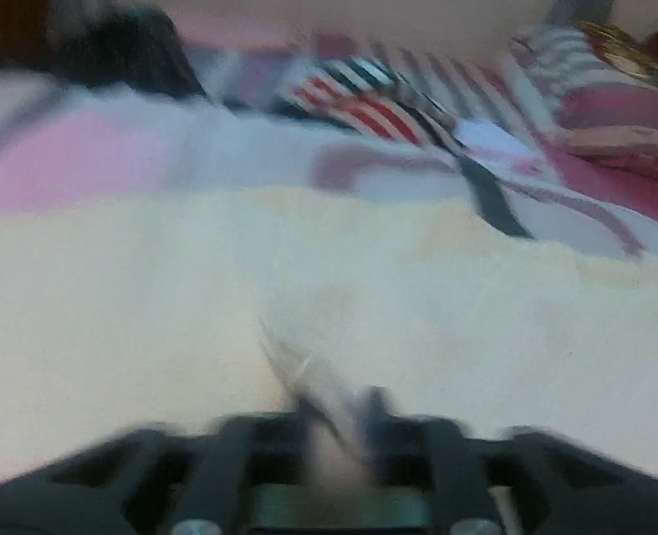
Checking: how far is the dark bag at <126, 56> from the patterned bed cover at <30, 152>? Measure in centimeters. Answer in JSON. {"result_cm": 43}
I want to know how far the dark bag at <126, 56> is from the camera. Measure in centimeters. Answer in JSON. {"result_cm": 59}
How far away from the viewer does pixel <199, 380> sit? Measure in centimeters. Answer in JSON. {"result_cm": 15}
Pixel <592, 471> — depth? Measure in centimeters. Answer in JSON. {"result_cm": 7}
